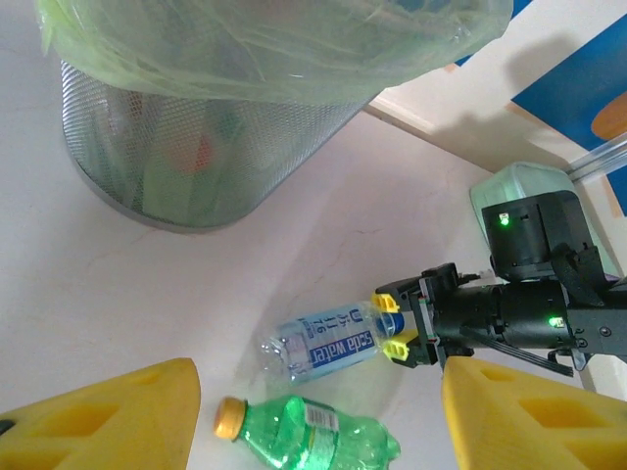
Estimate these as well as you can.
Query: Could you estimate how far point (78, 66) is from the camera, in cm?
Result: Around 19.7cm.
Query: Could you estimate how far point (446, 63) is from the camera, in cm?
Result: Around 20.1cm.
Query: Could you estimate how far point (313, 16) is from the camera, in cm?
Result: Around 14.8cm.
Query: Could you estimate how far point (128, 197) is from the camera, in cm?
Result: Around 31.7cm.
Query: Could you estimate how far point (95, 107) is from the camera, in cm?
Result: Around 23.2cm.
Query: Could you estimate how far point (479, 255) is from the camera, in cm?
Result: Around 63.2cm.
